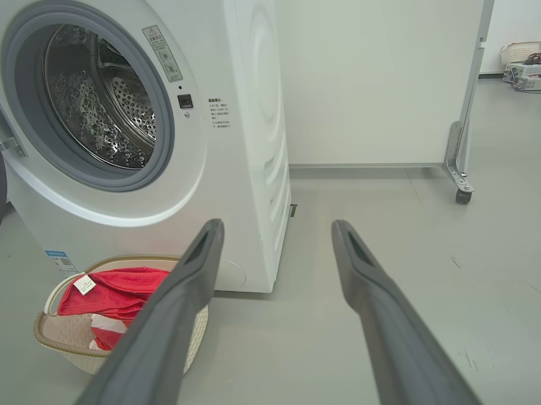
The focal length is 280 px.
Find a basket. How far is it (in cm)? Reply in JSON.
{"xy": [516, 52], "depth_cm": 262.5}
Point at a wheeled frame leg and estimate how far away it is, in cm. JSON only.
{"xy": [451, 169], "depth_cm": 97.3}
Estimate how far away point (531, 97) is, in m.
1.966
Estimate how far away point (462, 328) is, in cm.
53.6
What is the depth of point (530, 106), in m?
1.780
